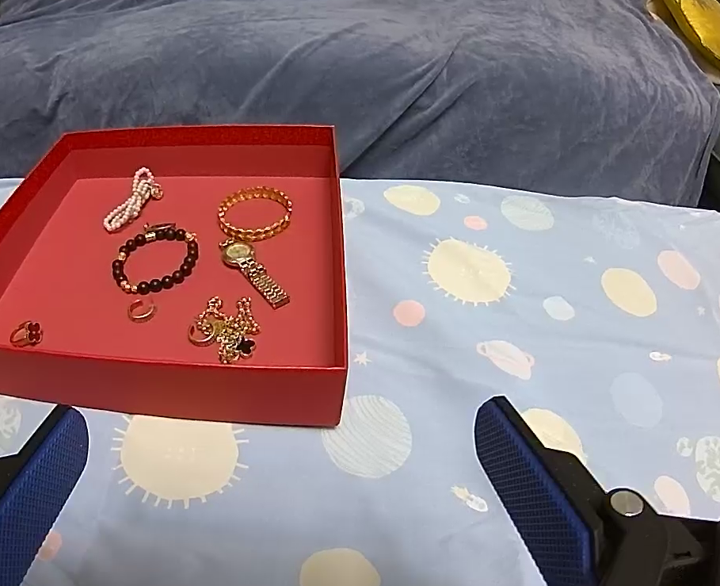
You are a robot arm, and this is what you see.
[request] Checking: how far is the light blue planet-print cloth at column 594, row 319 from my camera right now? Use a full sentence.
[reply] The depth at the light blue planet-print cloth at column 594, row 319 is 32.1 cm.
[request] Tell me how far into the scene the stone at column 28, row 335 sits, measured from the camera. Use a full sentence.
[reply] Measured from the camera, the stone at column 28, row 335 is 25.1 cm away.
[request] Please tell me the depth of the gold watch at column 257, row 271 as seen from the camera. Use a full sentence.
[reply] The camera sees the gold watch at column 257, row 271 at a depth of 30.9 cm.
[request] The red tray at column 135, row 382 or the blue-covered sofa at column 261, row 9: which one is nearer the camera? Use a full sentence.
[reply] In this photo, of the red tray at column 135, row 382 and the blue-covered sofa at column 261, row 9, the one closer to the camera is the red tray.
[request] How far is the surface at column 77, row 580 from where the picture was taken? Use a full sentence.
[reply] Relative to the camera, the surface at column 77, row 580 sits at a depth of 16.4 cm.
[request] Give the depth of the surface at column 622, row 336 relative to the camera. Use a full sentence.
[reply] Measured from the camera, the surface at column 622, row 336 is 31.1 cm away.
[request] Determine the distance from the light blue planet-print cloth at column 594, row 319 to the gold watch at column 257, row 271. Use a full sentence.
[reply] The distance of the light blue planet-print cloth at column 594, row 319 from the gold watch at column 257, row 271 is about 23.7 cm.
